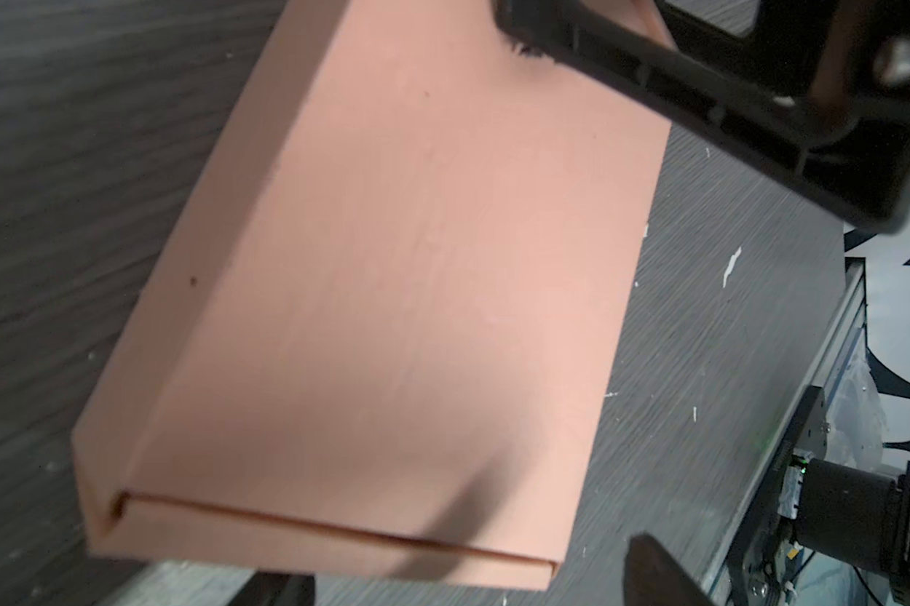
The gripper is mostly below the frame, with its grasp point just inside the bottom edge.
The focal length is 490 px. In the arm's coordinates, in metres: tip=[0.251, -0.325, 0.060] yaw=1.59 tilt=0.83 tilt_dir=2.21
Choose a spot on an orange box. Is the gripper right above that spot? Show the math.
Orange box: at (346, 404)
Going straight down, the gripper lands at: (442, 558)
Offset right in the picture ≈ -0.021 m
Offset up in the picture ≈ 0.033 m
Picture right, in the arm's axes = (cos(yaw), sin(yaw)) = (cos(1.59), sin(1.59)) = (-0.019, 1.000)
Picture up, in the arm's axes = (-sin(yaw), cos(yaw)) = (-1.000, -0.019)
Move = offset right × picture right + offset up × picture up = -0.021 × (-0.019, 1.000) + 0.033 × (-1.000, -0.019) = (-0.033, -0.022) m
Goal = tip + move = (0.251, -0.325) + (-0.033, -0.022) = (0.218, -0.347) m
Distance to move = √((-0.033)² + (-0.022)²) = 0.040 m
Lined up (within 0.02 m)? 0.040 ≥ 0.02, so no
